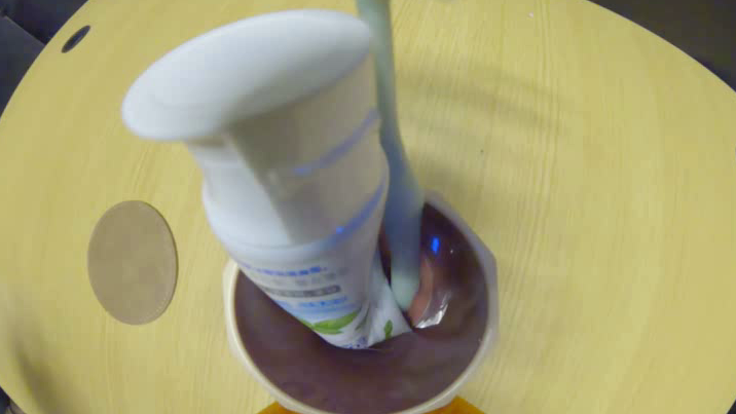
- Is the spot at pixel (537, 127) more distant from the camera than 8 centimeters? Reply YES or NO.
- YES
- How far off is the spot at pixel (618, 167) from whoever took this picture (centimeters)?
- 18.5 centimeters
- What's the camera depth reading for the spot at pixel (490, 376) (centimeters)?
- 16.1 centimeters
